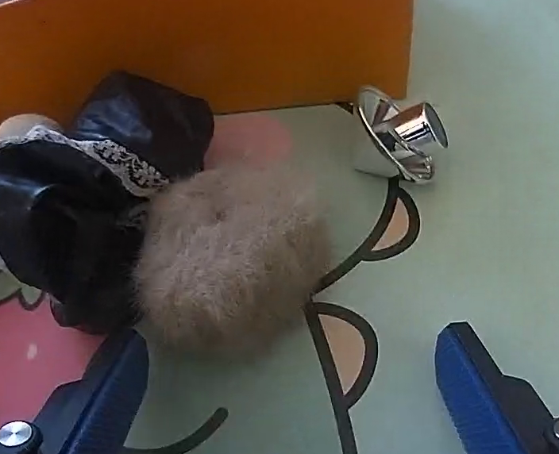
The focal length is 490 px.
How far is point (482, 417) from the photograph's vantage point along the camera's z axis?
0.281ft

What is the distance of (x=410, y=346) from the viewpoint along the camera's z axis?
13.4 centimetres

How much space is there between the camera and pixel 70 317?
12.7 cm

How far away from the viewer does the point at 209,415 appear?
0.13m

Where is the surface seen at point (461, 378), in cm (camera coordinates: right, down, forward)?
(3.9, 3.3, 9.9)

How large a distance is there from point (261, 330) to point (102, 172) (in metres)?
0.06

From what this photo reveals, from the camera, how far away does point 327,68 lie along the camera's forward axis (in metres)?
0.18

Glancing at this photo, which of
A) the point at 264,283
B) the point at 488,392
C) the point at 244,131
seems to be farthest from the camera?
the point at 244,131

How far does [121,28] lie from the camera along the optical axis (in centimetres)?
15.5

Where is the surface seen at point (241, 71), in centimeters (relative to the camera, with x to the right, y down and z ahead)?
(-1.4, -5.7, 17.6)

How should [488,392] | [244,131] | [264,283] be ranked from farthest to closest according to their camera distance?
[244,131] → [264,283] → [488,392]

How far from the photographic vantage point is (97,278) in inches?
4.78

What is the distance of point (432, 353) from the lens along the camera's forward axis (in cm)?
13.1

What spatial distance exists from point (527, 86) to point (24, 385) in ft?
0.73

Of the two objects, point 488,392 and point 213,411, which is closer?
point 488,392

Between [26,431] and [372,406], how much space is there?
8.7cm

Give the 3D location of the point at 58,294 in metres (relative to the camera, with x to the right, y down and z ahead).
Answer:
(-0.056, 0.017, 0.117)

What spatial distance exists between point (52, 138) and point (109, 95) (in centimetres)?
3.8

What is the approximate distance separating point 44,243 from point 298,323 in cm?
7.3

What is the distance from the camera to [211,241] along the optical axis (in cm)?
12.3

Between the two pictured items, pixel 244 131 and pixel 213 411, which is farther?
pixel 244 131

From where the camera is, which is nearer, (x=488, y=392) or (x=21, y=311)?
(x=488, y=392)
